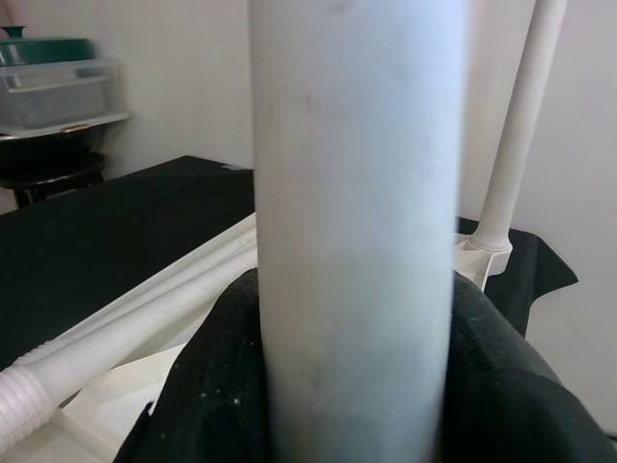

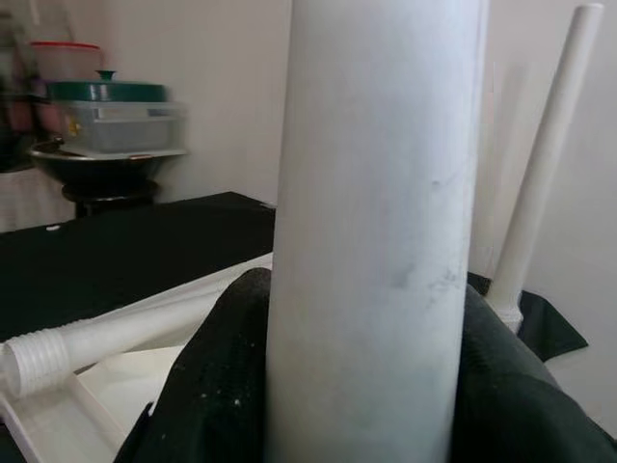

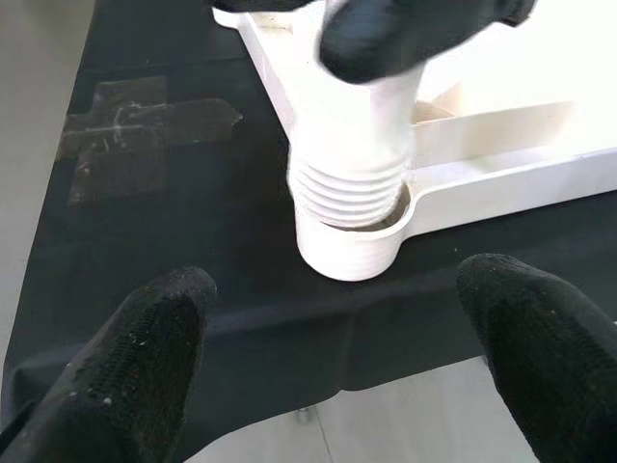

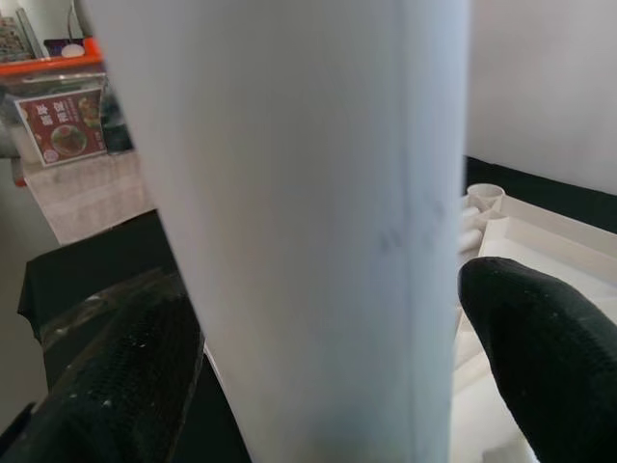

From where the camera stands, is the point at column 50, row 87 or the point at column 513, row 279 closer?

The point at column 513, row 279

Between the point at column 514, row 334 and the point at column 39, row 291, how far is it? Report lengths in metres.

Around 0.717 meters

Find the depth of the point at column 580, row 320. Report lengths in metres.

Around 0.065 meters

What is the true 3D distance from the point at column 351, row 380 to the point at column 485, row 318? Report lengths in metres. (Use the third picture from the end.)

Around 0.029 meters

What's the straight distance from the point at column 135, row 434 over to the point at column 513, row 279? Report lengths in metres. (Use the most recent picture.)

Around 0.075 meters

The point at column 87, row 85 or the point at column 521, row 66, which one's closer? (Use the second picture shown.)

The point at column 521, row 66

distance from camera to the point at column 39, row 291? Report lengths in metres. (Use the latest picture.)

Around 0.613 meters

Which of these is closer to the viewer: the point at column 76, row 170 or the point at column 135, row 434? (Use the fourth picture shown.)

The point at column 135, row 434

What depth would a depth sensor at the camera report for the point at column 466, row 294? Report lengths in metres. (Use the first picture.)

Around 0.068 meters

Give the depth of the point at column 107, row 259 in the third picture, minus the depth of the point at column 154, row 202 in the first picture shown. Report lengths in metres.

-0.536 meters

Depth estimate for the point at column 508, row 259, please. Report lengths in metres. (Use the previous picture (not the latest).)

Around 0.092 meters

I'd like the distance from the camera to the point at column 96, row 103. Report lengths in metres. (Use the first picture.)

Around 0.927 meters

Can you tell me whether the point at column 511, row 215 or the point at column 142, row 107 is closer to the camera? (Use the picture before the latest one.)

The point at column 511, row 215

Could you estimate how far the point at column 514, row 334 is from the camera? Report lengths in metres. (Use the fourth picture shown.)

Around 0.076 meters

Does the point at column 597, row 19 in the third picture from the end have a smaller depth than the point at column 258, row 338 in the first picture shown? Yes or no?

No

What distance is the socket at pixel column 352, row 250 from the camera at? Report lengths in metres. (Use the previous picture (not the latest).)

Around 0.207 meters

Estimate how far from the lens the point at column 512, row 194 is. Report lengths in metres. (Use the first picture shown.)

Around 0.502 meters

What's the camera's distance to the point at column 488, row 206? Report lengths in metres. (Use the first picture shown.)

Around 0.528 meters

